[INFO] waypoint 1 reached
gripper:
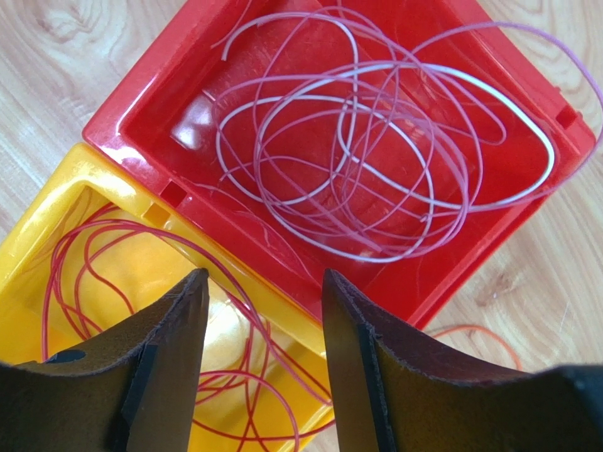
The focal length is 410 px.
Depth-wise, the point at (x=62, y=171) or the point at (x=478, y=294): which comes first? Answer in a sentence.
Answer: Of the point at (x=62, y=171) and the point at (x=478, y=294), the shallower in depth is the point at (x=62, y=171).
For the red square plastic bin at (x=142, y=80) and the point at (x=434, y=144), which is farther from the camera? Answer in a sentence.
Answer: Seen from the camera, of the red square plastic bin at (x=142, y=80) and the point at (x=434, y=144) the further one is the point at (x=434, y=144).
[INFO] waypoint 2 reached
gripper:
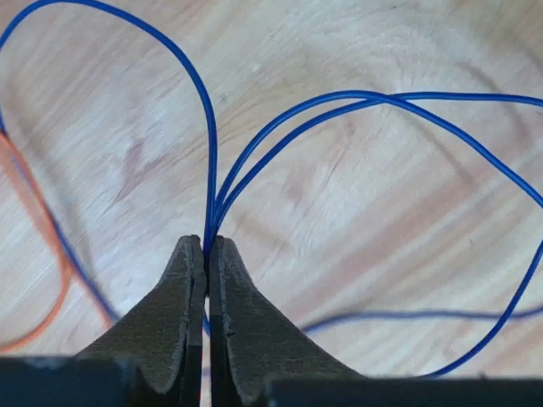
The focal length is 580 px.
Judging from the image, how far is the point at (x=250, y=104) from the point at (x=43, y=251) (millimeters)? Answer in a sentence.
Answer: The distance separating the point at (x=250, y=104) and the point at (x=43, y=251) is roughly 90 mm.
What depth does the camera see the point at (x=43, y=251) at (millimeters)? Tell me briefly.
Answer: The point at (x=43, y=251) is at a depth of 199 mm.
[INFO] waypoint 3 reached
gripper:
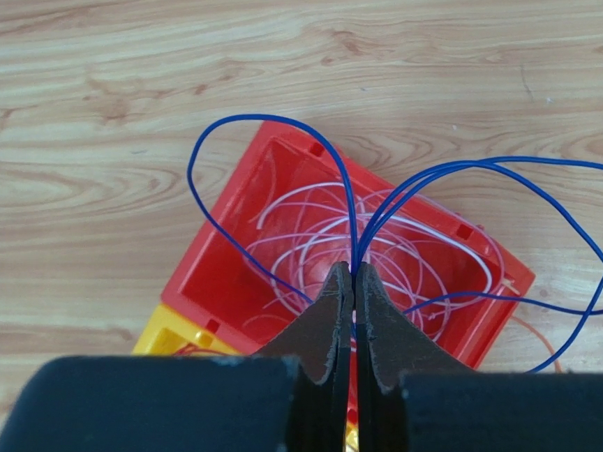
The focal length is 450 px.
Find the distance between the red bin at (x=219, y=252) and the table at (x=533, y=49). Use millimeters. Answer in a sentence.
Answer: From the red bin at (x=219, y=252) to the table at (x=533, y=49) it is 248 mm.
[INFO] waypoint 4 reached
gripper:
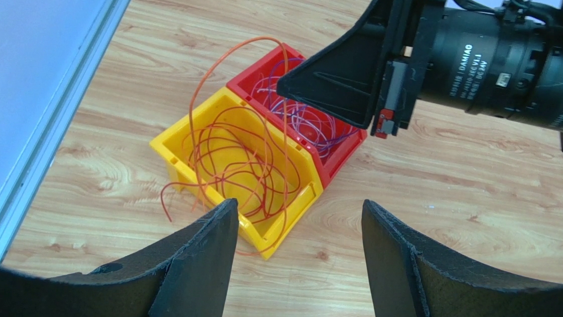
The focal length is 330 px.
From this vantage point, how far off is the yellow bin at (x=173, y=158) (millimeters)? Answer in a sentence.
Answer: The camera is separated from the yellow bin at (x=173, y=158) by 358 mm.
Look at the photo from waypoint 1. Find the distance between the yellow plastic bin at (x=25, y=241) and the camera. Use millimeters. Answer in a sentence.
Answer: The camera is separated from the yellow plastic bin at (x=25, y=241) by 131 mm.
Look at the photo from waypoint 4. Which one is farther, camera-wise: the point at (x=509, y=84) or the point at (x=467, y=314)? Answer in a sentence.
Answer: Of the point at (x=509, y=84) and the point at (x=467, y=314), the camera is farther from the point at (x=509, y=84).
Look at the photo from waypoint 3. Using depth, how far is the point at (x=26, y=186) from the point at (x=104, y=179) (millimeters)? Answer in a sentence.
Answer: Measured in 3D, the distance from the point at (x=26, y=186) to the point at (x=104, y=179) is 66 mm.
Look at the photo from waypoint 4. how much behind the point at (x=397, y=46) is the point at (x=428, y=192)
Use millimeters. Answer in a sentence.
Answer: How much farther the point at (x=428, y=192) is than the point at (x=397, y=46) from the camera: 312 mm.
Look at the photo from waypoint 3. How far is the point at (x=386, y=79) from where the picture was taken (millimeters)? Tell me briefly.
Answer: The point at (x=386, y=79) sits 314 mm from the camera.
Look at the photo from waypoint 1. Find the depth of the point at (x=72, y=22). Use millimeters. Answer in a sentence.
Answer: The distance between the lens and the point at (x=72, y=22) is 184 mm.
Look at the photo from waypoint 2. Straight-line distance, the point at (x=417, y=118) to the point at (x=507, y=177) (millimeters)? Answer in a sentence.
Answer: The distance separating the point at (x=417, y=118) and the point at (x=507, y=177) is roughly 36 mm.
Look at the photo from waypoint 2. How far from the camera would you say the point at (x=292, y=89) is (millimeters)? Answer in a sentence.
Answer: The photo places the point at (x=292, y=89) at a depth of 179 mm.
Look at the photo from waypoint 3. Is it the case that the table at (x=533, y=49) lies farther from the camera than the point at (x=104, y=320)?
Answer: no
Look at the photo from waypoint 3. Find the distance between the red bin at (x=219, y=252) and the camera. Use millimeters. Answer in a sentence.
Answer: The distance between the lens and the red bin at (x=219, y=252) is 271 mm.
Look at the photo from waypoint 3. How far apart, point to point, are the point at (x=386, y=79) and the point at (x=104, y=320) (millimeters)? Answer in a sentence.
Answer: The Euclidean distance from the point at (x=386, y=79) to the point at (x=104, y=320) measures 274 mm.
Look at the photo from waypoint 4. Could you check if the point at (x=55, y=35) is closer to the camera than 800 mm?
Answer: yes
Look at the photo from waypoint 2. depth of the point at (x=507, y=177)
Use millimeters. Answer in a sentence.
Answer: Measured from the camera, the point at (x=507, y=177) is 193 mm away.
